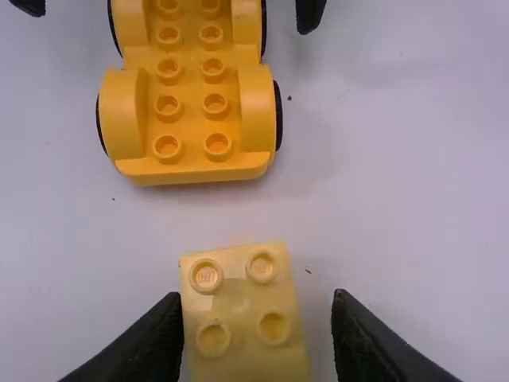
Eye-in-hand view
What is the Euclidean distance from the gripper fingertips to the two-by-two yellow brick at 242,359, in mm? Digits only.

16

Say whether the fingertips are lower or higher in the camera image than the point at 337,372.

higher

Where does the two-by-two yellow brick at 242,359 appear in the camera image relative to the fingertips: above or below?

below

